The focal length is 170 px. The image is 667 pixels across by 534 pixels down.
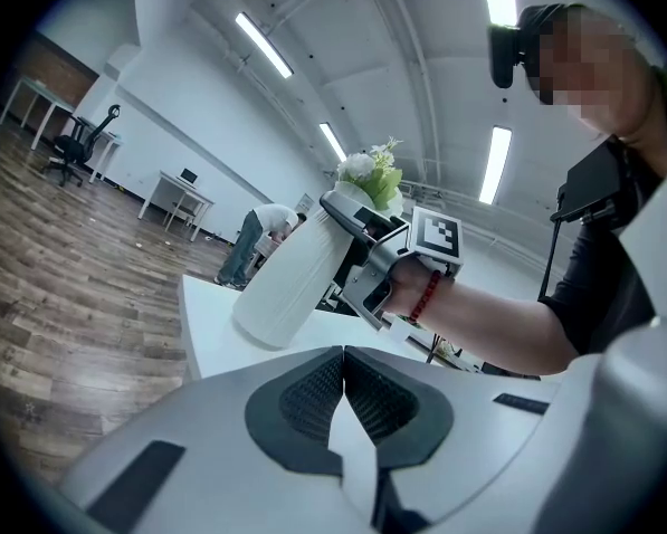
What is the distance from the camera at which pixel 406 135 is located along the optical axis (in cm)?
239.2

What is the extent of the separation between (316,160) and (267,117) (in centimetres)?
172.0

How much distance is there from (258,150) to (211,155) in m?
1.027

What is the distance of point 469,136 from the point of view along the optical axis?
170.2 cm

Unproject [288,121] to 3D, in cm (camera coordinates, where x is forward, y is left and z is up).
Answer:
(312.6, 107.9, 338.1)

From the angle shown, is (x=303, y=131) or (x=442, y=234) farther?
(x=303, y=131)

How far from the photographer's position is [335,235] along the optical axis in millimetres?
220

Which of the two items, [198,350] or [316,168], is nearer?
[198,350]

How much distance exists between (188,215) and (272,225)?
1.619 meters

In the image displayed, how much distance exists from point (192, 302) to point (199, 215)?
397.8cm

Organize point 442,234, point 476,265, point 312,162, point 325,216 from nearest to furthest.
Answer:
point 442,234 → point 325,216 → point 476,265 → point 312,162

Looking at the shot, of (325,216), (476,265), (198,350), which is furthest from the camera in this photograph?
(476,265)

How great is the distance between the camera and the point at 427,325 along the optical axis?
0.182m

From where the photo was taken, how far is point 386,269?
0.561ft

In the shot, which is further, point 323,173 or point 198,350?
point 323,173

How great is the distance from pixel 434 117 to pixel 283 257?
3023 mm

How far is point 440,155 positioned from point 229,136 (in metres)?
4.145

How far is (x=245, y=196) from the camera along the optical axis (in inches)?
138.93

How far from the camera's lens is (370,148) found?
125.22 inches

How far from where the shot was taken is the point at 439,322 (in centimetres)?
17.0

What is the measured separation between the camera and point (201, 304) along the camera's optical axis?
0.635ft

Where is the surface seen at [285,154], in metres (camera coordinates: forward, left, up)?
(3.621, 1.207, 2.754)

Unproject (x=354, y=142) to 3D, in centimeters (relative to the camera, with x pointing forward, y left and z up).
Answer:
(313.5, -43.8, 271.0)
